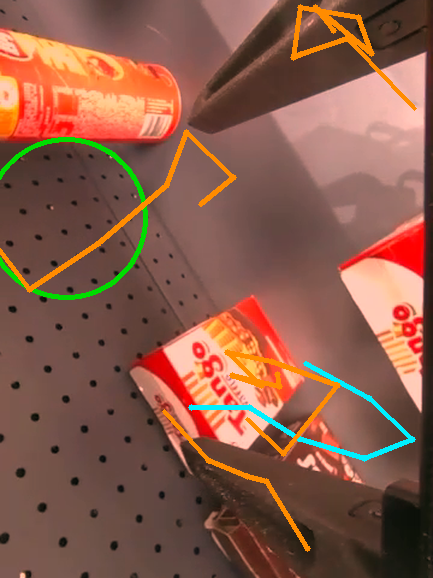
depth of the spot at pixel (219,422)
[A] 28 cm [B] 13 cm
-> A
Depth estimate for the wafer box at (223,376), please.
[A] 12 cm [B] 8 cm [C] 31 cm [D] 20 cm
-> C
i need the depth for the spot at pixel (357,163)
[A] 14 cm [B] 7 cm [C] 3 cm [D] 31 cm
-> D
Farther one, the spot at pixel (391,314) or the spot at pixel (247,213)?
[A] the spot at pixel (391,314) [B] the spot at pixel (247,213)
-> B
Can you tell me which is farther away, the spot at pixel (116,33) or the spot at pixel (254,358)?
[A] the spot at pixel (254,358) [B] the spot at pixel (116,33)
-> B
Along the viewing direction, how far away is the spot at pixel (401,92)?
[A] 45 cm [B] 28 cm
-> B
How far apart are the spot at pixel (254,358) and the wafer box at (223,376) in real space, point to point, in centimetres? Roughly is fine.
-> 4 cm.
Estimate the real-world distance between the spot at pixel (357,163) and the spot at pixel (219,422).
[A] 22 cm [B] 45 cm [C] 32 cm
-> A
